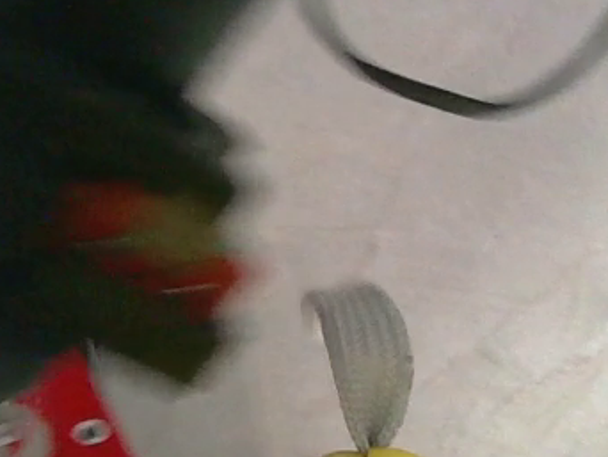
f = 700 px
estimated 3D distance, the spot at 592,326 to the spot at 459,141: 10.2 centimetres.
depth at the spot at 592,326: 26.3 centimetres.
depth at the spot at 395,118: 32.4 centimetres.
